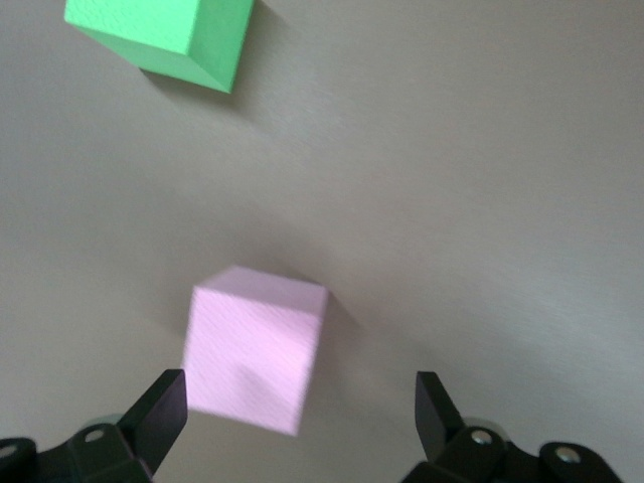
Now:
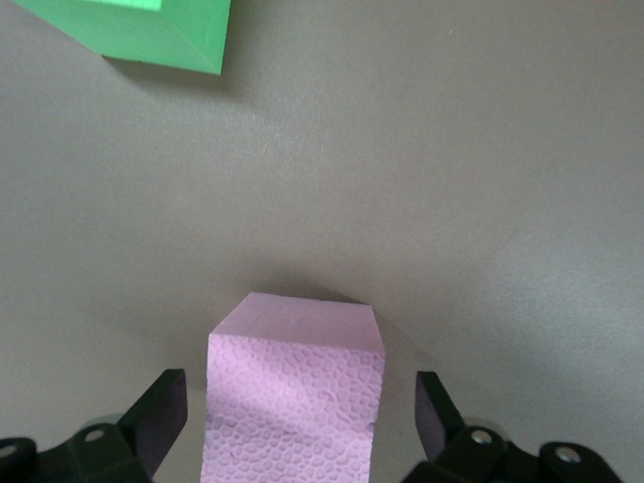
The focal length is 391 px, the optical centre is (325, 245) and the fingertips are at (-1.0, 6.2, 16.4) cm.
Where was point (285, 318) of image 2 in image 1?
[256, 286]
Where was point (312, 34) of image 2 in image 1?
[304, 70]
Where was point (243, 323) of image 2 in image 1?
[222, 285]
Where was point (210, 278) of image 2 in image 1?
[204, 250]
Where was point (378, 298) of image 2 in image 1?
[333, 282]
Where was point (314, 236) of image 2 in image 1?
[288, 227]
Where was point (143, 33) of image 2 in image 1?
[172, 62]
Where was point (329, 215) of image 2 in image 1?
[302, 212]
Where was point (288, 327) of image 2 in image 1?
[256, 292]
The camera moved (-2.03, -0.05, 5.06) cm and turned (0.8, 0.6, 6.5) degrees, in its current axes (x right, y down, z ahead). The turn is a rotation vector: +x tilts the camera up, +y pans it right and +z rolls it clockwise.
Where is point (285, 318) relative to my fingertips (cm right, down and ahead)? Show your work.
Same point in image 1: (256, 286)
Lens distortion: small
Without the rotation = (256, 286) rotated by (-0.8, -0.6, -6.5) degrees = (257, 299)
Parallax in x = 257 − 285 = -28 px
Pixels from centre = 257 − 325 = -68 px
Depth = (focal length × move right − pixels from centre × move ahead) / parallax = (391 × (-2.03) − (-68) × 5.06) / (-28) = (-793.73 − (-344.08)) / (-28) = -449.65 / (-28) = 16.1 cm
Right of the camera = (x − centre x) × depth / focal length = (285 − 325) × 16.1 / 391 = -1.6 cm
Down from the camera = (y − centre y) × depth / focal length = (318 − 245) × 16.1 / 391 = 3.0 cm
From the fingertips = (right, down, depth) − fingertips = (-1.6, 3.0, 16.1) − (-1.0, 6.2, 16.4) = (-0.6, -3.2, -0.3) cm
Between the fingers? no
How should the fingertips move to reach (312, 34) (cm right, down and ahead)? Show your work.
Same point in image 1: (304, 70)
Lens distortion: small
Without the rotation = (304, 70) rotated by (-0.8, -0.6, -6.5) degrees = (281, 80)
Parallax in y = 80 − 34 = 46 px
Pixels from centre = 80 − 245 = -165 px
Depth = (focal length × move down − pixels from centre × move ahead) / parallax = (391 × (-0.05) − (-165) × 5.06) / 46 = (-19.55 − (-834.9)) / 46 = 815.35 / 46 = 17.7 cm
Right of the camera = (x − centre x) × depth / focal length = (312 − 325) × 17.7 / 391 = -0.6 cm
Down from the camera = (y − centre y) × depth / focal length = (34 − 245) × 17.7 / 391 = -9.6 cm
From the fingertips = (right, down, depth) − fingertips = (-0.6, -9.6, 17.7) − (-1.0, 6.2, 16.4) = (0.4, -15.8, 1.3) cm
Between the fingers? no
